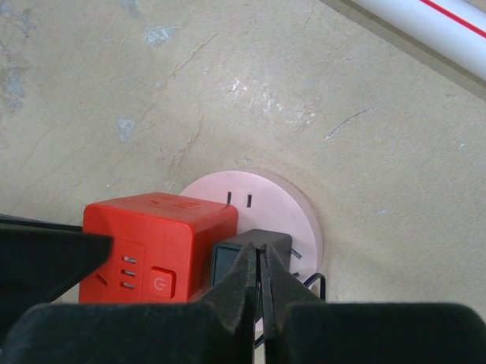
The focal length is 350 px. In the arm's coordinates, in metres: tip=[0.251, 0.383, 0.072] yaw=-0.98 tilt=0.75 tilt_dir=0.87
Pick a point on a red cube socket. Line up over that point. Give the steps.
Red cube socket: at (165, 227)
Going straight down, the gripper lands at: (285, 229)
Offset right in the image ~ -0.042 m
Offset up in the image ~ 0.011 m
Image right, in the arm's axes = (cos(yaw), sin(yaw)) = (cos(-0.98), sin(-0.98)) = (0.557, -0.830)
Image up, in the arm's axes = (-sin(yaw), cos(yaw)) = (0.830, 0.557)
Move = offset right * image right + offset up * image up = -0.042 * (0.557, -0.830) + 0.011 * (0.830, 0.557) = (-0.014, 0.041) m
Target = tip + move = (0.251, 0.383) + (-0.014, 0.041) = (0.237, 0.424) m
Distance to move = sqrt((-0.014)**2 + 0.041**2) = 0.043 m
Lined up already (within 0.02 m)? 0.043 >= 0.02, so no
